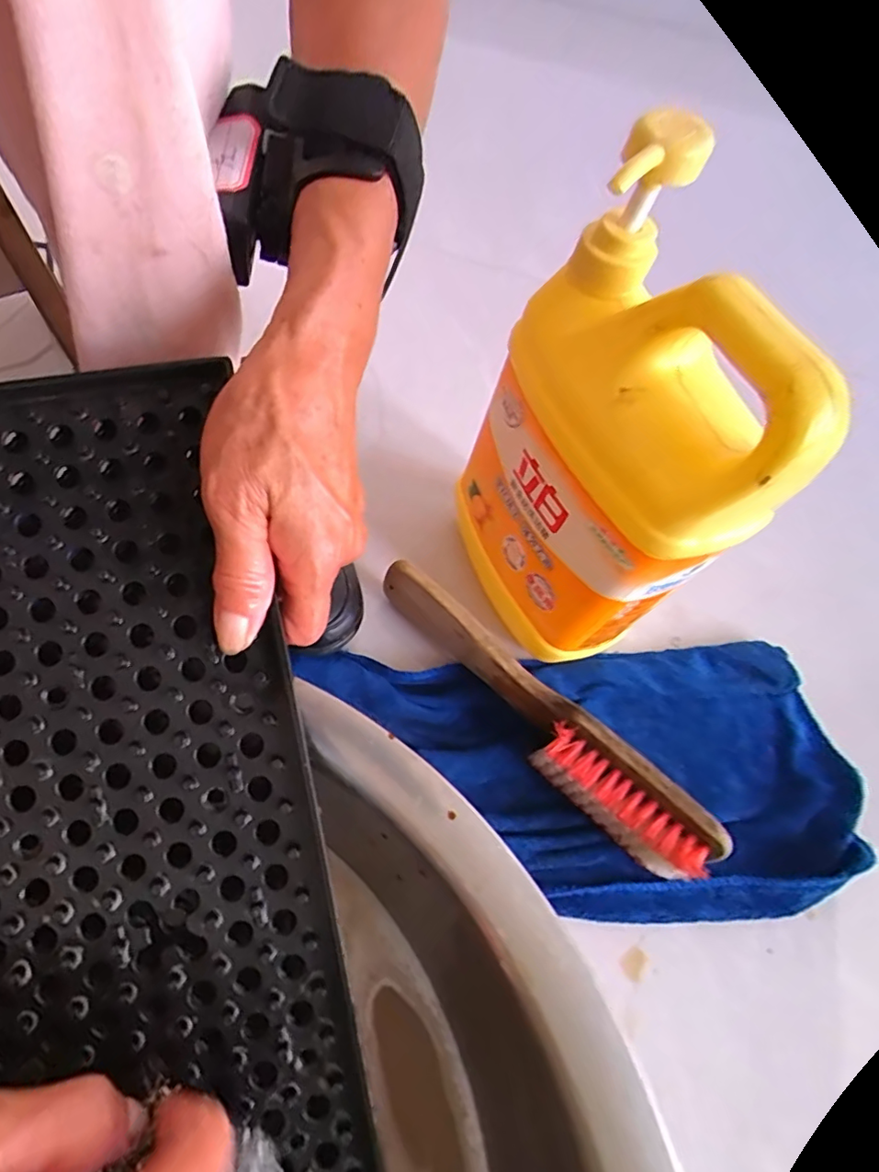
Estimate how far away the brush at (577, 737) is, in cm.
32.5
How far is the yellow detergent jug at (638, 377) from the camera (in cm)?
28.9
